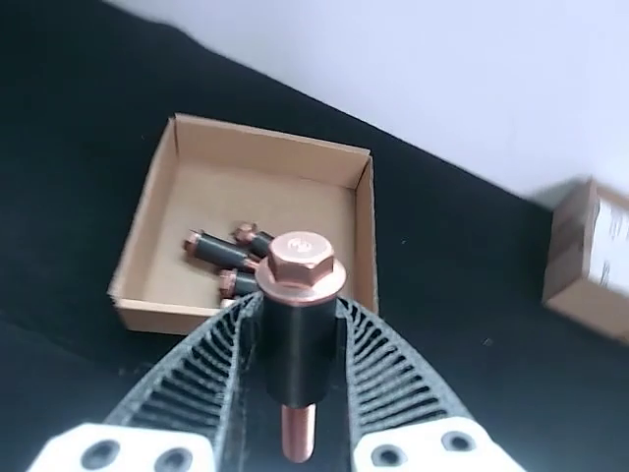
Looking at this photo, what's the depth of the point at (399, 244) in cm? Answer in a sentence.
From the lens, the point at (399, 244) is about 36.5cm away.
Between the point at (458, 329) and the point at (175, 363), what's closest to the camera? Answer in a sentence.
The point at (458, 329) and the point at (175, 363) differ in depth, and the closer of them is the point at (175, 363).
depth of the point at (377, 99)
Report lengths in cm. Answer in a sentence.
The camera's distance to the point at (377, 99) comes out to 41.8cm.
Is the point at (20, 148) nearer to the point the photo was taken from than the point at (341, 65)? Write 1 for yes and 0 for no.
1
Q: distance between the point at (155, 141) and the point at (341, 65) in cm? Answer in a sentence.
distance from the point at (155, 141) to the point at (341, 65) is roughly 17.8cm
